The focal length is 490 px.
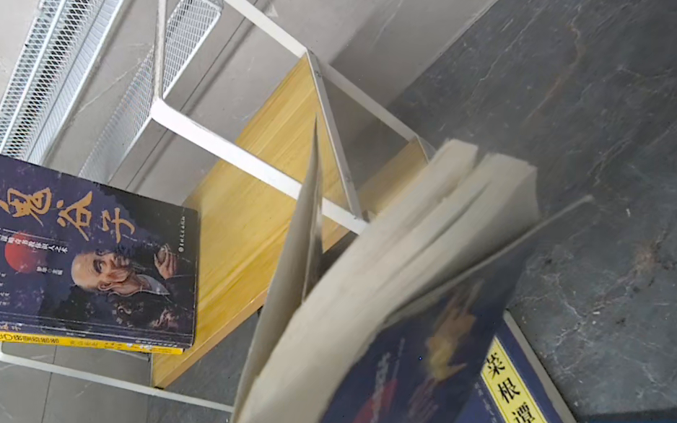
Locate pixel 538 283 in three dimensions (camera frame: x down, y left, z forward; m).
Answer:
(0.060, -0.168, 0.459)

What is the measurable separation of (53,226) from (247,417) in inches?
16.40

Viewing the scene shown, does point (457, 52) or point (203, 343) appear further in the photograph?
point (457, 52)

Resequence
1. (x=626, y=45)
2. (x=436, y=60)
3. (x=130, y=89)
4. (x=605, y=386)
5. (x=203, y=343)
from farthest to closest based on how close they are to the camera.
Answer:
(x=436, y=60) → (x=130, y=89) → (x=626, y=45) → (x=203, y=343) → (x=605, y=386)

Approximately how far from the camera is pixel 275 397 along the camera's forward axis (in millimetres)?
90

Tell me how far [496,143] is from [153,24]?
411mm

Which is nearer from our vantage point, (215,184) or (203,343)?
(203,343)

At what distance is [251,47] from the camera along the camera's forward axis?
0.61 meters

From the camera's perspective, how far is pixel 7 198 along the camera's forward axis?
40.2 cm

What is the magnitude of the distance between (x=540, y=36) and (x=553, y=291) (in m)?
0.26

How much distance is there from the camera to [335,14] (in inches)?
23.92

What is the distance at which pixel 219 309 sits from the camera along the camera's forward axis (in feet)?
1.39

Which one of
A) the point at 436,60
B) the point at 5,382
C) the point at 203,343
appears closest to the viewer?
the point at 203,343

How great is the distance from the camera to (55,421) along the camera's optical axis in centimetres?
84.2

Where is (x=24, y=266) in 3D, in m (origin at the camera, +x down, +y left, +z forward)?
(0.046, 0.280, 0.390)

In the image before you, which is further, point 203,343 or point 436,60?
point 436,60

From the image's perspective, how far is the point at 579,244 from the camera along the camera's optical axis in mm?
447

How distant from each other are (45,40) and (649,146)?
1.964ft

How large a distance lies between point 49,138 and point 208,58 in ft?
0.84

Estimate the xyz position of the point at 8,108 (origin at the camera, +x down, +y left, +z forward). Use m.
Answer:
(-0.123, 0.421, 0.558)

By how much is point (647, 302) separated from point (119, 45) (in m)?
0.58

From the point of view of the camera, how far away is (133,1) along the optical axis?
537mm

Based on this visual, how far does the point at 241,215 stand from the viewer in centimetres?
45.0
